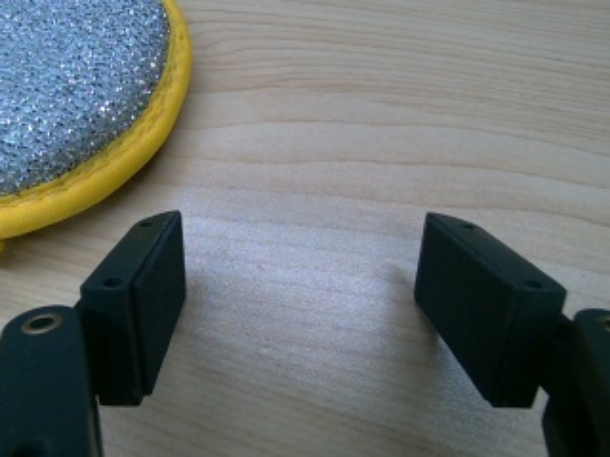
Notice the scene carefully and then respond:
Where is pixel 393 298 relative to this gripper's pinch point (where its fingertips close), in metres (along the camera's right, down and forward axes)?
(0.025, 0.012, 0.003)

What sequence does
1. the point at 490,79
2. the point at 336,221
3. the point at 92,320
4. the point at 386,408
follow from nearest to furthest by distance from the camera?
the point at 92,320
the point at 386,408
the point at 336,221
the point at 490,79

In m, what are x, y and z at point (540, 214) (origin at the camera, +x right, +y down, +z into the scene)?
(0.071, -0.004, 0.131)

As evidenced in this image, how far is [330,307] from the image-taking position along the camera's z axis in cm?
11.2

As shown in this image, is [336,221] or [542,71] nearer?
[336,221]

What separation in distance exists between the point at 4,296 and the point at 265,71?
0.11 metres

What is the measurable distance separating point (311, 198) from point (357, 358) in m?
0.05

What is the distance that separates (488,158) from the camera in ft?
0.46

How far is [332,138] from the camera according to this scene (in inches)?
5.44

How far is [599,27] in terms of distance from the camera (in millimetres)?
174

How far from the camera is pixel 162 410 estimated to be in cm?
9.7

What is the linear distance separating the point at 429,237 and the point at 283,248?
43mm

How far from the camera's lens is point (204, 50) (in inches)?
6.00

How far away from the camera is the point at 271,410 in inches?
3.91

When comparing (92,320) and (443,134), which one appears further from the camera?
(443,134)

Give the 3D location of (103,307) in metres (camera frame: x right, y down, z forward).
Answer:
(-0.031, 0.012, 0.062)

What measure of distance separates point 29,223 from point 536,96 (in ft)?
0.55

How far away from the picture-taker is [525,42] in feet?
0.55

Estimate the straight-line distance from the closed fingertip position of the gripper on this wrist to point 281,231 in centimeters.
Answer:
1.1

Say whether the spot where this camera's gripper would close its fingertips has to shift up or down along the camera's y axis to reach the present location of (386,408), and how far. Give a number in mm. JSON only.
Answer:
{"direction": "down", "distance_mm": 37}

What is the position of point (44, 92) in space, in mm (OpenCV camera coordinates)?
(-69, -36, 103)

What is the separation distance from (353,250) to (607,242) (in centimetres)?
7.5

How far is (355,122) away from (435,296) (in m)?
0.07

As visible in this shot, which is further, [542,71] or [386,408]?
[542,71]

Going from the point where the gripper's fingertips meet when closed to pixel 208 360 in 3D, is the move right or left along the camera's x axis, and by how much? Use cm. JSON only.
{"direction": "left", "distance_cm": 2.3}

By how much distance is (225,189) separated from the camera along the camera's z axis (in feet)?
0.41

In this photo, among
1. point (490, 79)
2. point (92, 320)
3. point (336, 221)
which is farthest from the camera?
point (490, 79)
